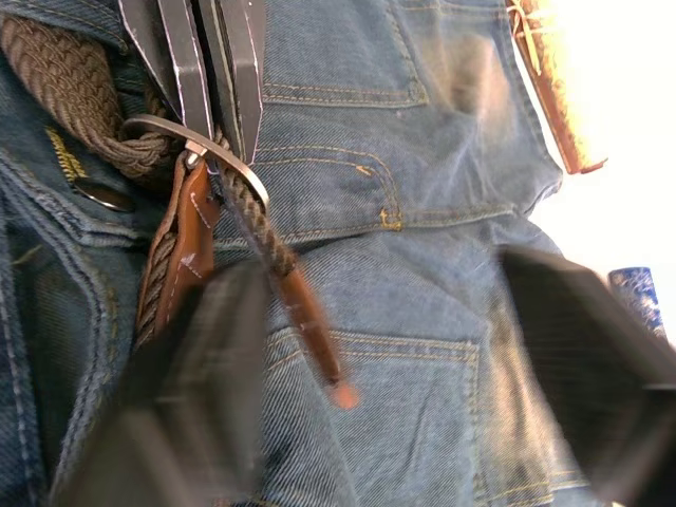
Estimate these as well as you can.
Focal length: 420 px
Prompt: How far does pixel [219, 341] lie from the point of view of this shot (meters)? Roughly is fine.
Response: around 0.07 m

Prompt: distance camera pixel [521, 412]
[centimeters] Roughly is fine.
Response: around 28 cm

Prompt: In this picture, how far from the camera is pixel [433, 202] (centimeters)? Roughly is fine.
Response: around 25 cm

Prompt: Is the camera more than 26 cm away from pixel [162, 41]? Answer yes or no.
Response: no

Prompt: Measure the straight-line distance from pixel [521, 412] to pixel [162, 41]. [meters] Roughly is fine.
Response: around 0.29 m

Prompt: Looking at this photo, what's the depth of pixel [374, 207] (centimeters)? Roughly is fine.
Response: around 22 cm

